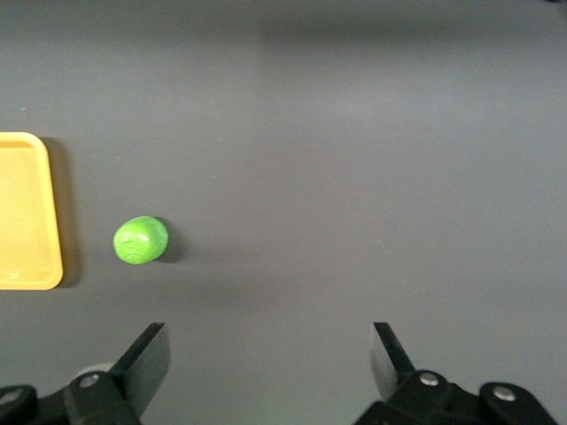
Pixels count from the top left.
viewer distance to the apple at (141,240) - 525 millimetres
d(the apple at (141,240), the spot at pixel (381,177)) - 391 millimetres
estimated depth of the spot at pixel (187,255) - 594 millimetres
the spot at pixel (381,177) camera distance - 555 millimetres
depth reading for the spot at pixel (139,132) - 558 millimetres
